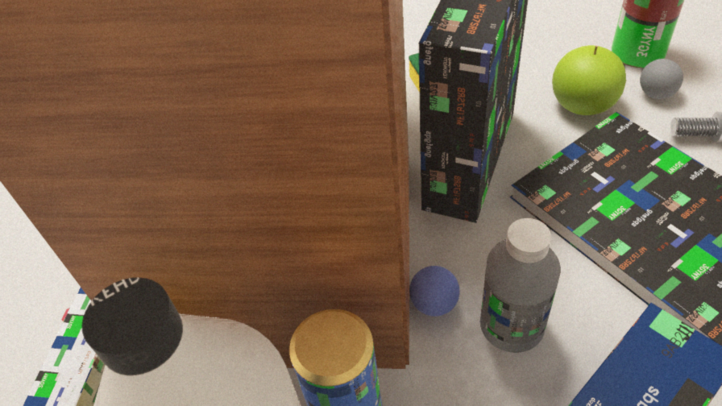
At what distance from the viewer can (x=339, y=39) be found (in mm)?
287

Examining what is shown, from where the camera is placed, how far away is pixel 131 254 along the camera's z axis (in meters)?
0.424

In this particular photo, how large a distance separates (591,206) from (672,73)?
196 mm

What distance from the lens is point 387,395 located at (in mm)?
520

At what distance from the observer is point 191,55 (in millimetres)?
298

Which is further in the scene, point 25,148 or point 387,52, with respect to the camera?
point 25,148

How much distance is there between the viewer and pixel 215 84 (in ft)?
1.018

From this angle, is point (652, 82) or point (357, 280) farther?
point (652, 82)

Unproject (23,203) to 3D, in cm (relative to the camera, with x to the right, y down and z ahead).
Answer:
(-20.2, 0.0, 38.8)

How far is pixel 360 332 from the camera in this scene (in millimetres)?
408

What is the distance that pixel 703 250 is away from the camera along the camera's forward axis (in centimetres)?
56.1

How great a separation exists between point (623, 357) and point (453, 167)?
215 mm

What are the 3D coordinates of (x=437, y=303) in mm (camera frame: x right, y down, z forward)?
(63, 83, 534)

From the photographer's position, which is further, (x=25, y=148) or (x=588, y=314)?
(x=588, y=314)

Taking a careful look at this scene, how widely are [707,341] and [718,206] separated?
7.60 inches

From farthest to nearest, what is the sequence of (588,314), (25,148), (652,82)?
(652,82)
(588,314)
(25,148)

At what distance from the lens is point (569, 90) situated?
2.199 ft

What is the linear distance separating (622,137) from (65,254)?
52.2 cm

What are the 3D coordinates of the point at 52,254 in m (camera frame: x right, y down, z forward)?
(-0.306, 0.051, 0.643)

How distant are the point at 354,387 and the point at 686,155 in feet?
1.400

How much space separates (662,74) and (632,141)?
0.091 meters

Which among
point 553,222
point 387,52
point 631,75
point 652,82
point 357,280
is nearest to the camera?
point 387,52

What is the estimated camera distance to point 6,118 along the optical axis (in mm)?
334
